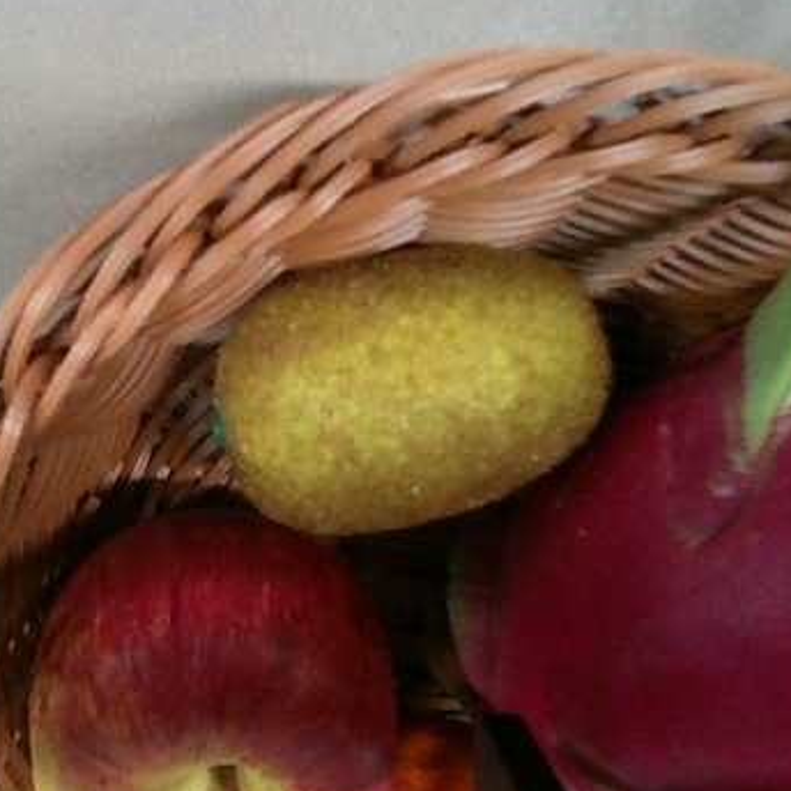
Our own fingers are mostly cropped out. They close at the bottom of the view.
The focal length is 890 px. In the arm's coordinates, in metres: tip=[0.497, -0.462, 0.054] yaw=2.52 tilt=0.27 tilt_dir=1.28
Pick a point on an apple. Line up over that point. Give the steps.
Apple: pixel (210, 707)
Where the gripper would land: (213, 763)
Error right in the picture ≈ 0.000 m
Error up in the picture ≈ 0.022 m
Picture right, in the arm's axes = (cos(yaw), sin(yaw)) = (cos(2.52), sin(2.52)) = (-0.813, 0.582)
Picture up, in the arm's axes = (-sin(yaw), cos(yaw)) = (-0.582, -0.813)
Move = error right · picture right + error up · picture up = 0.000 · (-0.813, 0.582) + 0.022 · (-0.582, -0.813) = (-0.013, -0.018) m
New position = tip + move = (0.497, -0.462) + (-0.013, -0.018) = (0.484, -0.480) m
Distance to move = √((-0.013)² + (-0.018)²) = 0.022 m
Already lined up (within 0.02 m)? 0.022 ≥ 0.02, so no
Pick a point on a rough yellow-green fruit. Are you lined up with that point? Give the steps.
Rough yellow-green fruit: pixel (410, 389)
Where the gripper would land: (213, 763)
Error right in the picture ≈ 0.032 m
Error up in the picture ≈ 0.074 m
Picture right, in the arm's axes = (cos(yaw), sin(yaw)) = (cos(2.52), sin(2.52)) = (-0.813, 0.582)
Picture up, in the arm's axes = (-sin(yaw), cos(yaw)) = (-0.582, -0.813)
Move = error right · picture right + error up · picture up = 0.032 · (-0.813, 0.582) + 0.074 · (-0.582, -0.813) = (-0.069, -0.042) m
New position = tip + move = (0.497, -0.462) + (-0.069, -0.042) = (0.428, -0.504) m
Distance to move = √((-0.069)² + (-0.042)²) = 0.081 m
Lined up (within 0.02 m)? 0.081 ≥ 0.02, so no
